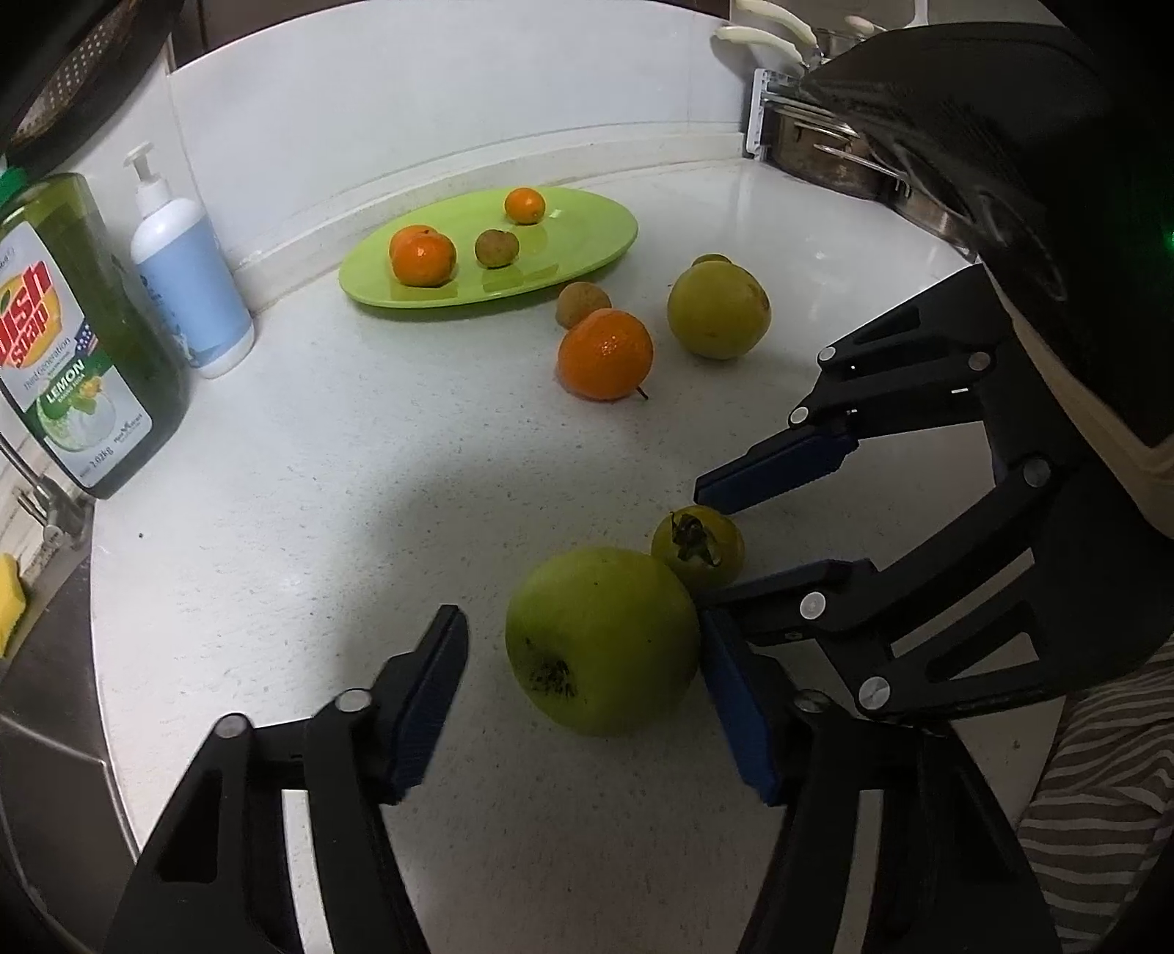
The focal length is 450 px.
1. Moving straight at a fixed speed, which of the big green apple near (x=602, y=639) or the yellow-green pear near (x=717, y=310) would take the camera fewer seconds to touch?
the big green apple
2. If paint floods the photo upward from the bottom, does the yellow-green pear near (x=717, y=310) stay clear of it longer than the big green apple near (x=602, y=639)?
yes
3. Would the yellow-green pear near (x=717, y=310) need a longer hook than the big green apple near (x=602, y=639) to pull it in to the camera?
yes
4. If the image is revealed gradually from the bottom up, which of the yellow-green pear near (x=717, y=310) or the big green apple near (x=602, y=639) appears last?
the yellow-green pear
